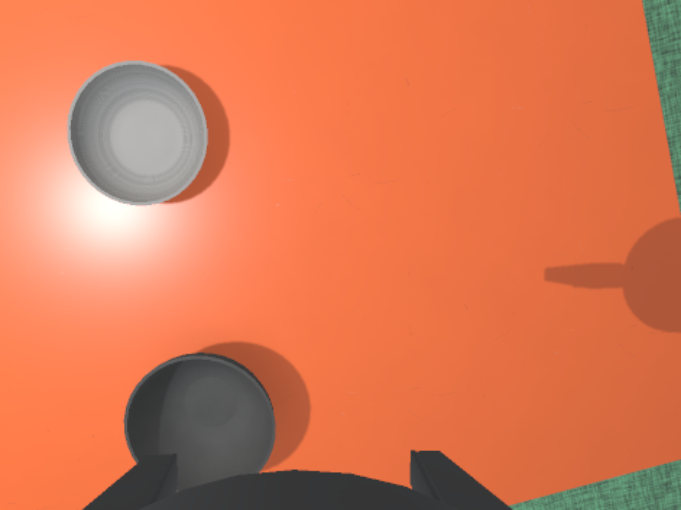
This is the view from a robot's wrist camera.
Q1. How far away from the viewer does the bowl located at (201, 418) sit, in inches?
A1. 17.8 in.

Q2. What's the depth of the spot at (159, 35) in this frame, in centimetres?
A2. 40.4 cm.

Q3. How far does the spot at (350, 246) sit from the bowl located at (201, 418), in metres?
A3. 0.227 m.

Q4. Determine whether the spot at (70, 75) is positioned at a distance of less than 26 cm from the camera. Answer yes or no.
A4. No.

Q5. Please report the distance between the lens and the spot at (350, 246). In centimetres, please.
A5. 44.5 cm.

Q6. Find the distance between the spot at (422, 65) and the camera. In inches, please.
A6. 16.9 in.

